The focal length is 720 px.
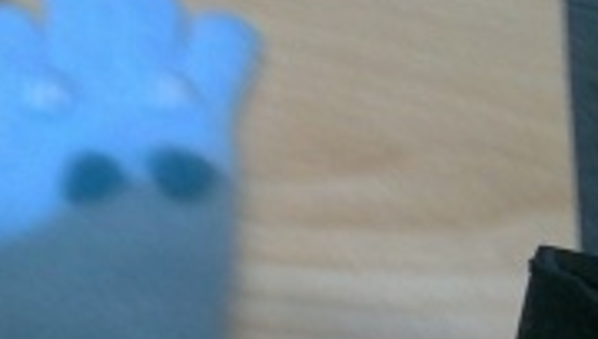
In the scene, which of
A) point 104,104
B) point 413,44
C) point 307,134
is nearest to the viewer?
point 104,104

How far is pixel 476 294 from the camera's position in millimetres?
166

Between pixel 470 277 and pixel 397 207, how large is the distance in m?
0.023

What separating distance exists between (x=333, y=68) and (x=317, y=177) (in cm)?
3.7

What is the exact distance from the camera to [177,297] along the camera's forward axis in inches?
5.33

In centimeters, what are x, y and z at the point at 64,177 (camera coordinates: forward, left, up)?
(15.0, 5.0, -0.1)

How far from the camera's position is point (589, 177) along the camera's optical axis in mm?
1066

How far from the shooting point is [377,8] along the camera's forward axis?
0.218m

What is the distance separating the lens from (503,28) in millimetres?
222

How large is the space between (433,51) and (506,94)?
0.073 ft

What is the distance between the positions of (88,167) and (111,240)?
20 mm

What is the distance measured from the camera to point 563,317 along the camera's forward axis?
3.51 inches

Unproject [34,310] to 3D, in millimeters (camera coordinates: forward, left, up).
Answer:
(127, 49, -26)

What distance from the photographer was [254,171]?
6.89 inches

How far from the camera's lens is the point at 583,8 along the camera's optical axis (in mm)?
1275

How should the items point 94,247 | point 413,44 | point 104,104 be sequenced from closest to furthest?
1. point 94,247
2. point 104,104
3. point 413,44

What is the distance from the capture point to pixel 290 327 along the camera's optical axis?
0.152 meters

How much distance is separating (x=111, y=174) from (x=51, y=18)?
0.056 m

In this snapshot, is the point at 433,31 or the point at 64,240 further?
the point at 433,31

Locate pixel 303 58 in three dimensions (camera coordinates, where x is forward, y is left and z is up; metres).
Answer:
(0.201, 0.000, 0.029)

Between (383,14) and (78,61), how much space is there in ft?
0.293

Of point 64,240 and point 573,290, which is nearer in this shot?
point 573,290

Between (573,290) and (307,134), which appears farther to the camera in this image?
(307,134)
